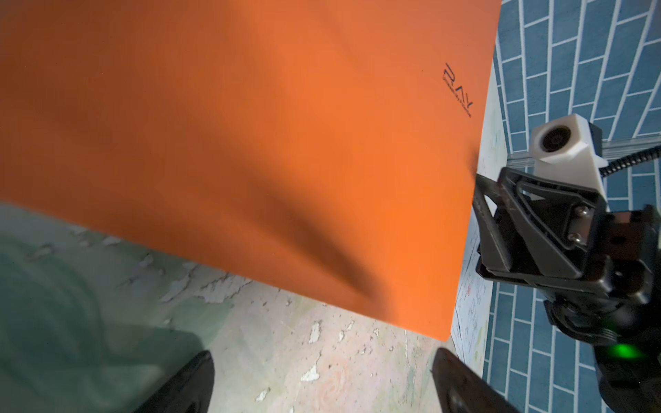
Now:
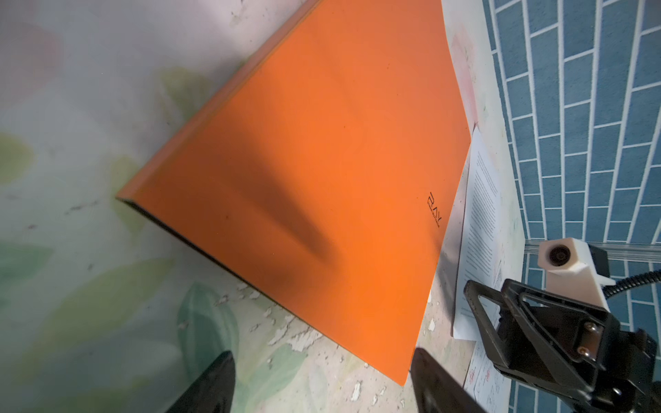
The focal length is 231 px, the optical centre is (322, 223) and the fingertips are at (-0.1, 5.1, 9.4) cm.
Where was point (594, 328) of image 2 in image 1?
[585, 212]
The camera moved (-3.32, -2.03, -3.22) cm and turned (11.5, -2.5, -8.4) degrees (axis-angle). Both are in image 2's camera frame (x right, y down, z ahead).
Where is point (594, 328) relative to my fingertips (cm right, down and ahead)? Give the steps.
In image 1: (585, 212)
Lens distortion: small, but non-square pixels can throw off triangulation
Estimated depth ≈ 16.3 cm
Right of the camera ≈ 19.4 cm
Down from the camera ≈ 6.9 cm
Offset = (right, down, depth) - fingertips = (19.4, 6.9, 16.3) - (-0.1, 5.1, 9.4) = (19.5, 1.8, 6.9) cm
Between the fingers? no
